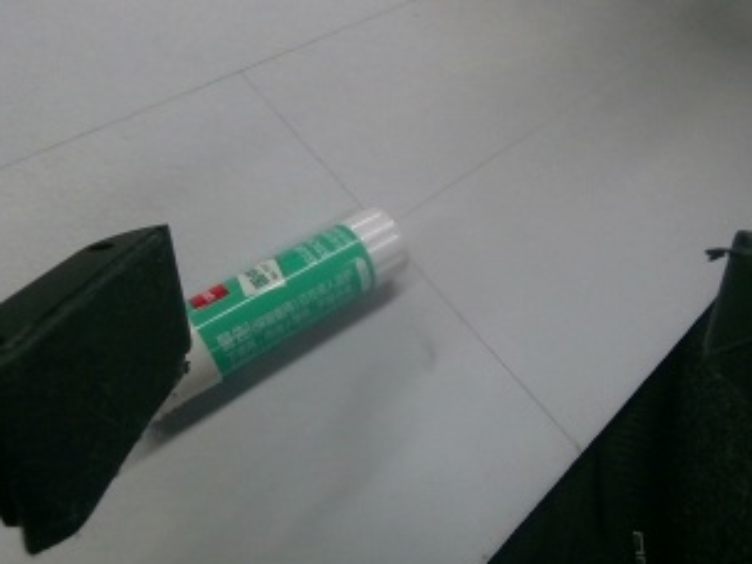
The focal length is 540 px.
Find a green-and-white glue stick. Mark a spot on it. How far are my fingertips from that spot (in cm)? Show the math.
Where the fingertips would meet: at (434, 273), depth ≈ 10.8 cm
Green-and-white glue stick: at (273, 300), depth ≈ 15.7 cm
Forward = object depth - fingertip depth = 15.7 - 10.8 = 4.9 cm
Right of the fingertips ≈ -4.5 cm
Down from the fingertips ≈ 0.6 cm
Straight-line distance = √(forward² + right² + down²) = √(4.9² + (-4.5)² + 0.6²) = 6.7 cm
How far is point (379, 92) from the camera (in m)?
0.233
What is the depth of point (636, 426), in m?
0.241
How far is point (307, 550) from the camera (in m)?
0.152
